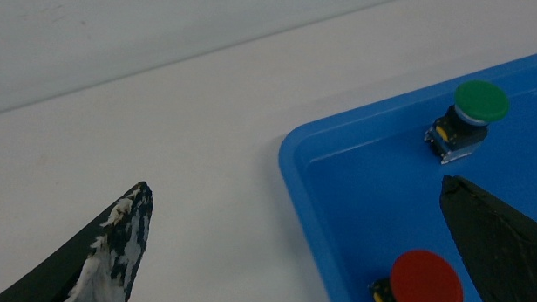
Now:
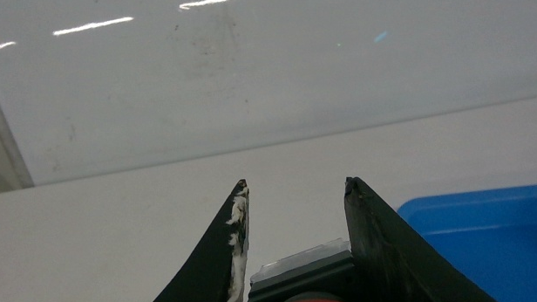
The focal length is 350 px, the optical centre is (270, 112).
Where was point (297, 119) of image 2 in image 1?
[157, 41]
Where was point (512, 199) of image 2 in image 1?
[390, 111]
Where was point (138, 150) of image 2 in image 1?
out of view
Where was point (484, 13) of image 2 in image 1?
out of view
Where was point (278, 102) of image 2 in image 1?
[128, 22]
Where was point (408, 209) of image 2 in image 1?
[293, 141]
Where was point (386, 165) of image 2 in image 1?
[265, 87]
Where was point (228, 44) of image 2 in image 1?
out of view
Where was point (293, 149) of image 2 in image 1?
[156, 80]
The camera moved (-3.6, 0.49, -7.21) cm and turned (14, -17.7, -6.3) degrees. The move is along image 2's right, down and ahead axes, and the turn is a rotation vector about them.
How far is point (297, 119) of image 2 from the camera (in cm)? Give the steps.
Match in image 1: (157, 41)
Lens distortion: small
Corrected for the turn = (157, 41) rotated by (-14, 17.7, 6.3) degrees = (273, 124)
Shift in x = 273 - 297 = -24 px
Pixels from centre = 273 - 270 = 3 px
Depth = (focal length × move right - pixels from centre × move ahead) / shift = (350 × (-3.6) - 3 × (-7.21)) / (-24) = (-1260 - (-21.63)) / (-24) = -1238.37 / (-24) = 51.6 cm
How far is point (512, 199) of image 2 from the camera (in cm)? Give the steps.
Match in image 1: (390, 111)
Lens distortion: small
Corrected for the turn = (390, 111) rotated by (-14, 17.7, 6.3) degrees = (532, 230)
Shift in y = 230 - 199 = 31 px
Pixels from centre = 230 - 112 = 118 px
Depth = (focal length × move down - pixels from centre × move ahead) / shift = (350 × 0.49 - 118 × (-7.21)) / 31 = (171.5 - (-850.78)) / 31 = 1022.28 / 31 = 33.0 cm
